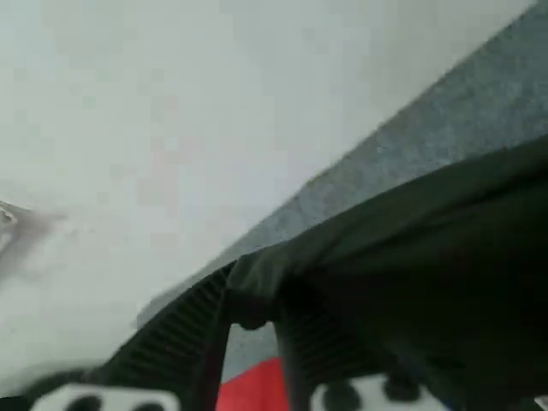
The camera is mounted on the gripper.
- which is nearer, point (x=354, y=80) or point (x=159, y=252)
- point (x=354, y=80)
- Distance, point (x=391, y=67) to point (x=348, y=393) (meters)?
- about 0.382 m
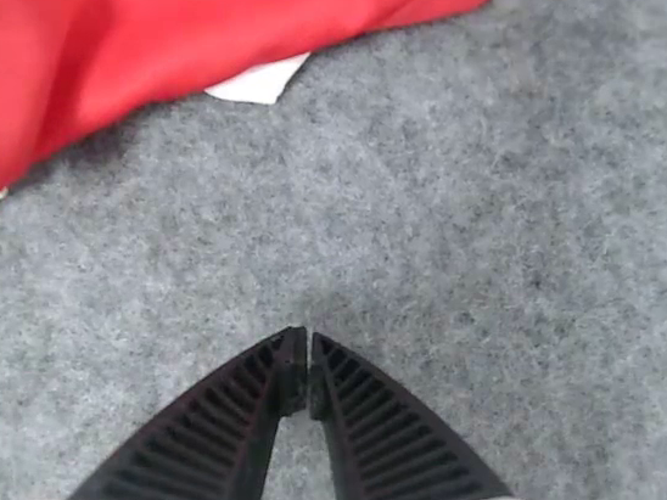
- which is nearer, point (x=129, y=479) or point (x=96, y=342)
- point (x=129, y=479)
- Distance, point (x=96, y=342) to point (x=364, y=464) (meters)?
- about 0.083 m
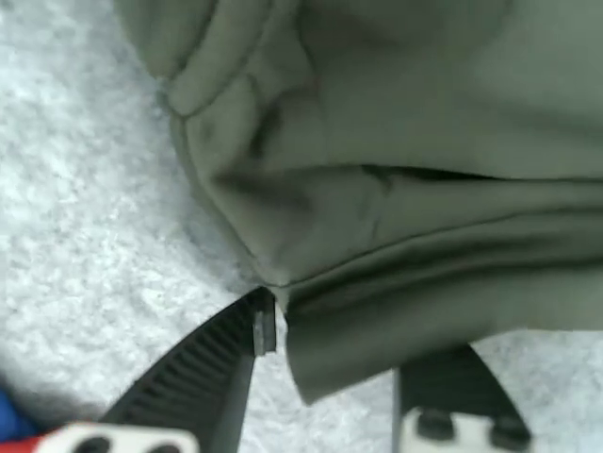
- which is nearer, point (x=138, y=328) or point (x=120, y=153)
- point (x=120, y=153)
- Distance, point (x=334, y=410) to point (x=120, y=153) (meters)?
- about 0.112 m
